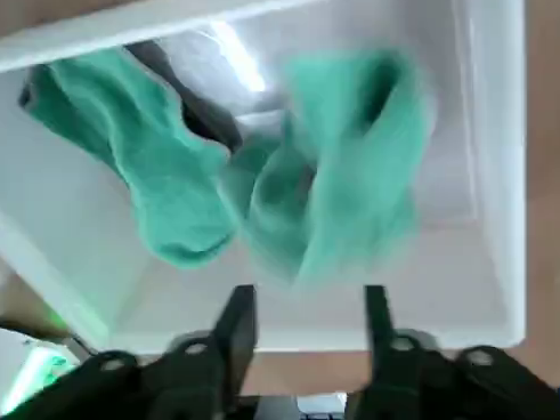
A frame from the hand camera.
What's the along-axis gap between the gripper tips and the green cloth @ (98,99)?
5.4 inches.

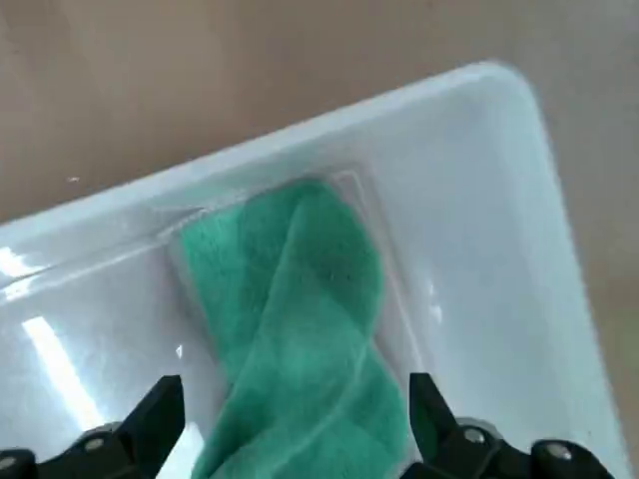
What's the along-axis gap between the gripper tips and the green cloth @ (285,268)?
0.9 inches.

